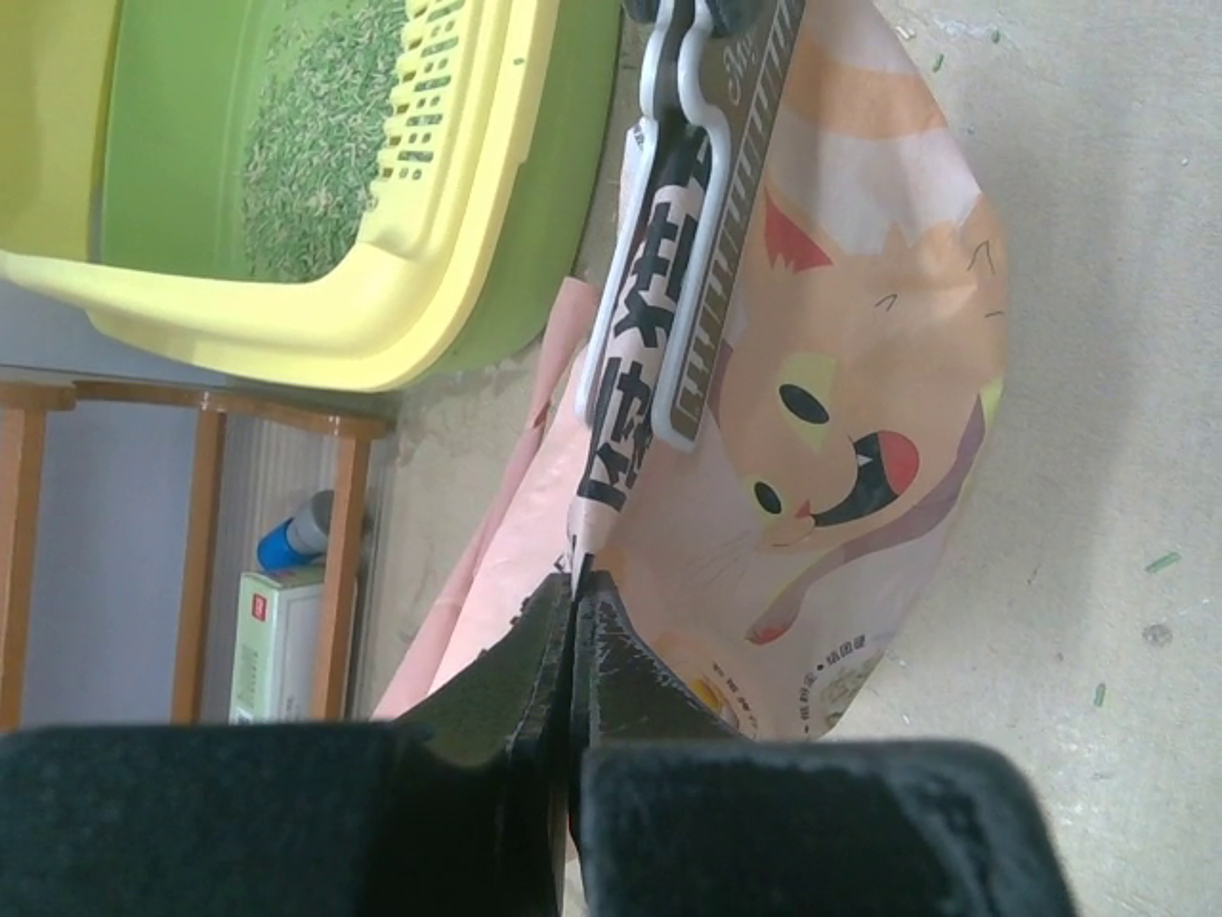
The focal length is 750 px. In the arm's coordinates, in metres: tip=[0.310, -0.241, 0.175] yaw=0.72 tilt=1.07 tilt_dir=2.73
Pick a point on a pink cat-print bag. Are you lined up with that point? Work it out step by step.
Pink cat-print bag: at (770, 553)
Spot straight below the gripper: (850, 561)
Gap right in the image ~ 0.020 m (measured in the arm's xy plane; from this camera angle, the point appears left of the landing spot)
Gap up in the image ~ 0.006 m
Image right, in the arm's axes = (cos(yaw), sin(yaw)) = (cos(0.72), sin(0.72)) = (0.752, 0.659)
Image up, in the arm's axes = (-sin(yaw), cos(yaw)) = (-0.659, 0.752)
Move = gap right * image right + gap up * image up = 0.020 * (0.752, 0.659) + 0.006 * (-0.659, 0.752) = (0.011, 0.018) m
Target = tip + move = (0.310, -0.241) + (0.011, 0.018) = (0.321, -0.223) m
Length of the move = sqrt(0.011**2 + 0.018**2) = 0.021 m
Lined up (within 0.02 m)? 0.021 >= 0.02, so no
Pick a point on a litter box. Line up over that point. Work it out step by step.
Litter box: at (478, 167)
Spot straight below the gripper: (850, 561)
Gap right in the image ~ -0.093 m
Gap up in the image ~ 0.136 m
Image right, in the arm's axes = (cos(yaw), sin(yaw)) = (cos(0.72), sin(0.72)) = (0.752, 0.659)
Image up, in the arm's axes = (-sin(yaw), cos(yaw)) = (-0.659, 0.752)
Move = gap right * image right + gap up * image up = -0.093 * (0.752, 0.659) + 0.136 * (-0.659, 0.752) = (-0.160, 0.041) m
Target = tip + move = (0.310, -0.241) + (-0.160, 0.041) = (0.150, -0.200) m
Length of the move = sqrt((-0.160)**2 + 0.041**2) = 0.165 m
Lined up already (within 0.02 m)? 0.165 >= 0.02, so no
